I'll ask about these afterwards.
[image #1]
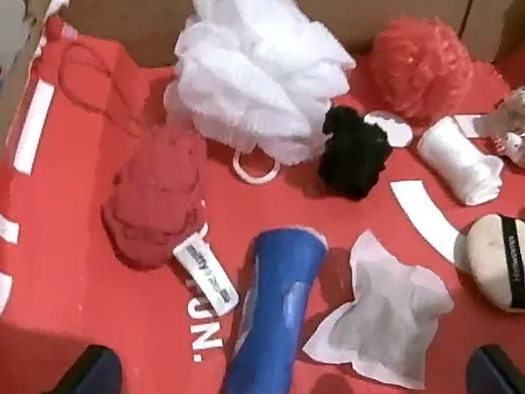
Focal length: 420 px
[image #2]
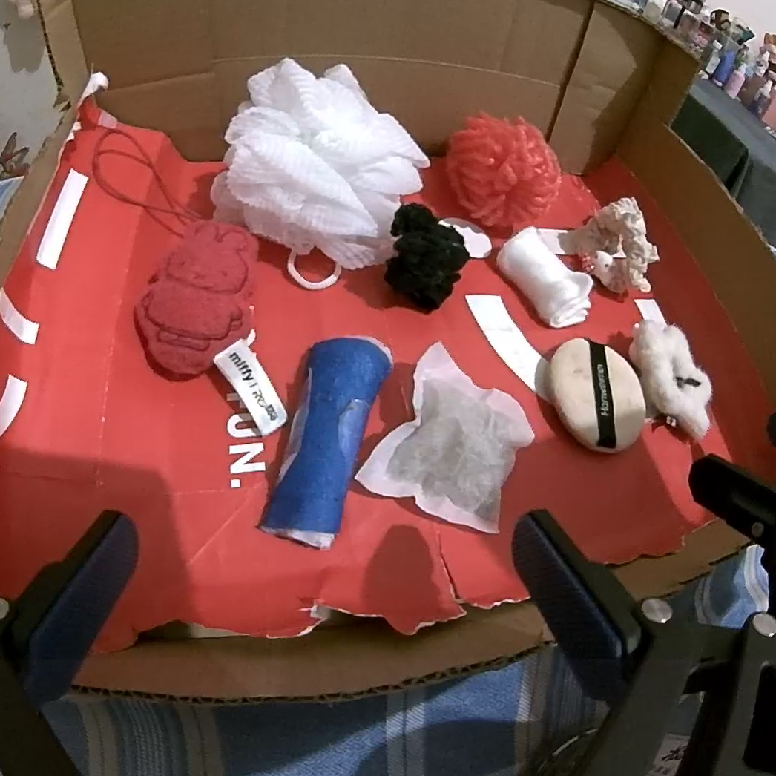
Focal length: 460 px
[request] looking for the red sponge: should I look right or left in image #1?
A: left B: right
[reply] B
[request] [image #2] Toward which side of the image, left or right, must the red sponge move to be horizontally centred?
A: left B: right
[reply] B
